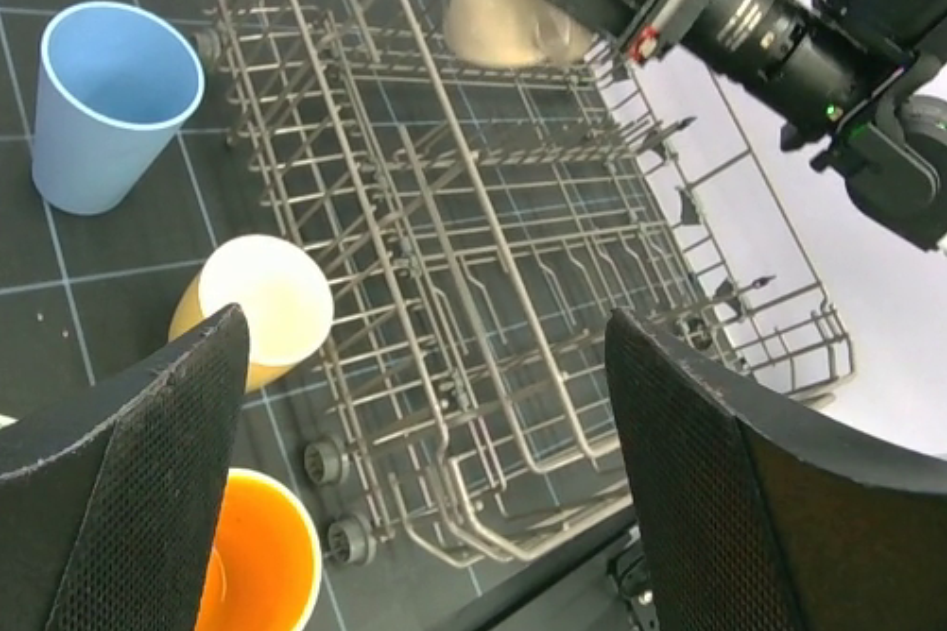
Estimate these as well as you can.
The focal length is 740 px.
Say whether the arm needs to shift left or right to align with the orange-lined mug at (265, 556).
Left
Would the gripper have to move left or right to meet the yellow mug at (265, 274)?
Left
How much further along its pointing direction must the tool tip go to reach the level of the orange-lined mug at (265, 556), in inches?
1.4 inches
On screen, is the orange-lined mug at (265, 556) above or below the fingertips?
Below
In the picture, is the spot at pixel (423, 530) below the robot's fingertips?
Yes
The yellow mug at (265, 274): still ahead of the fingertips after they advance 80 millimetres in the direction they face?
Yes
